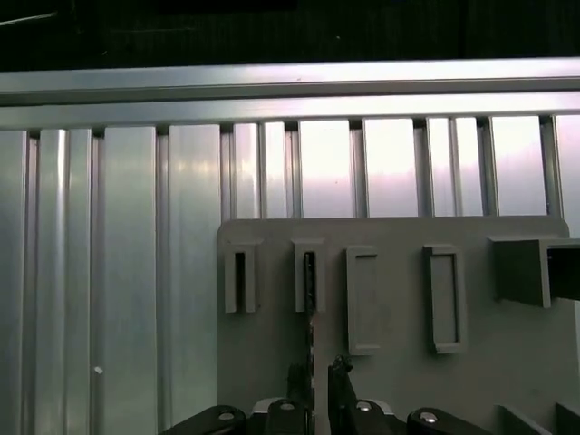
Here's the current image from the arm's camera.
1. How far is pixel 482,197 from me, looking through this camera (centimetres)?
21.9
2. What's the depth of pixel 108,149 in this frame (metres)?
0.215
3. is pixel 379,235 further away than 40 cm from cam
No
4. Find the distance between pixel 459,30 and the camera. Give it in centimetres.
104.9
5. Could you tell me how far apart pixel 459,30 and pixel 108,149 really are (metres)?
1.160
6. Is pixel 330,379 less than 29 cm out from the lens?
Yes
